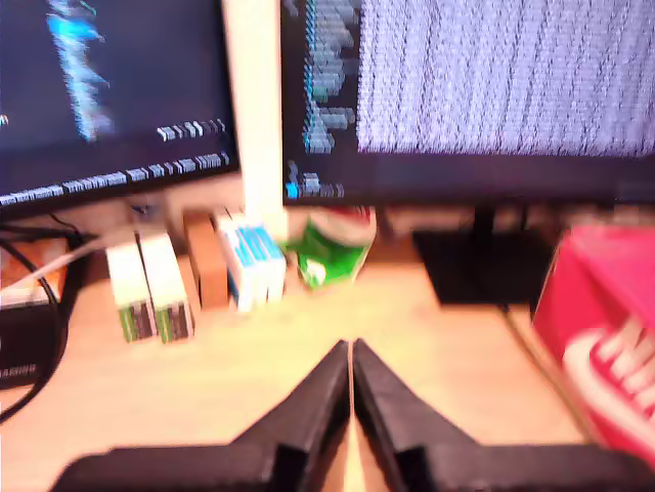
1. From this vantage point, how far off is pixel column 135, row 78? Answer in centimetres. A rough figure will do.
~44 centimetres
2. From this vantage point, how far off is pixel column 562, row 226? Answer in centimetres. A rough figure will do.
~66 centimetres
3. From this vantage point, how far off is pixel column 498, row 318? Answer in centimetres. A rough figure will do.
~53 centimetres
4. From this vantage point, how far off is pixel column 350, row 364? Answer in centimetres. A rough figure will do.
~12 centimetres
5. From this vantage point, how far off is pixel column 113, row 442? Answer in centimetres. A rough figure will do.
~38 centimetres
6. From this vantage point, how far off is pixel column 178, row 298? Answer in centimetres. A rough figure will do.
~46 centimetres
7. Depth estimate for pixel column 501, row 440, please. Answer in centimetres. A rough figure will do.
~39 centimetres
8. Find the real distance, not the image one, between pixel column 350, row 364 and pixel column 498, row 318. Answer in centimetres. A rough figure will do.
~45 centimetres
